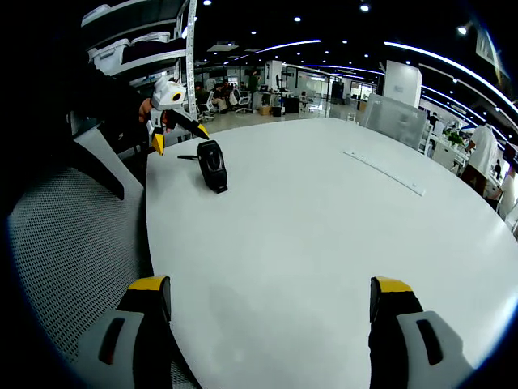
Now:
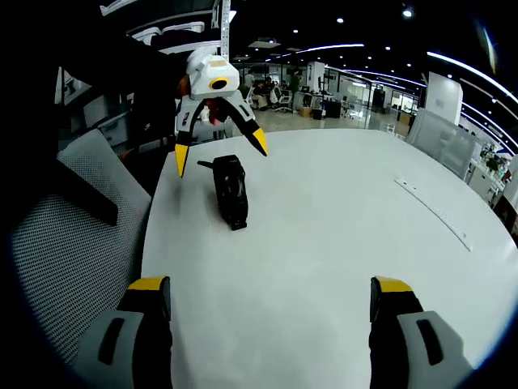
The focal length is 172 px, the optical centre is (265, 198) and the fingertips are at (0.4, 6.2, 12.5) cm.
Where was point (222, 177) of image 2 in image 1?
[207, 153]
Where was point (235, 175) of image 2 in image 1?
[216, 151]
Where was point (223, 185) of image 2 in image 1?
[209, 158]
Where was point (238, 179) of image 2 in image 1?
[219, 154]
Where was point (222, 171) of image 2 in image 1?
[207, 150]
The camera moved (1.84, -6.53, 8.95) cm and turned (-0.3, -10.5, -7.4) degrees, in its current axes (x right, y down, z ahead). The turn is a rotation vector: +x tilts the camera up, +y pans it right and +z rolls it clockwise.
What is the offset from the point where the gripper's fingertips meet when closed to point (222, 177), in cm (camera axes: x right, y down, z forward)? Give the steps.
Match in image 1: (207, 153)
Lens distortion: too large to triangulate
Depth by eye ≈ 24.0 cm
Right of the camera ≈ -6.2 cm
Down from the camera ≈ -3.1 cm
Offset = (right, down, depth) - fingertips = (-6.2, -3.1, 24.0) - (0.4, 6.2, 12.5) = (-6.6, -9.3, 11.5) cm
Would closing now pinch that exact spot? no
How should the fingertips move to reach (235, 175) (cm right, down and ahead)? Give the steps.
Match in image 1: (216, 151)
Lens distortion: too large to triangulate
Depth by eye ≈ 24.3 cm
Right of the camera ≈ -4.4 cm
Down from the camera ≈ -3.4 cm
Offset = (right, down, depth) - fingertips = (-4.4, -3.4, 24.3) - (0.4, 6.2, 12.5) = (-4.8, -9.6, 11.8) cm
Would closing now pinch that exact spot? no
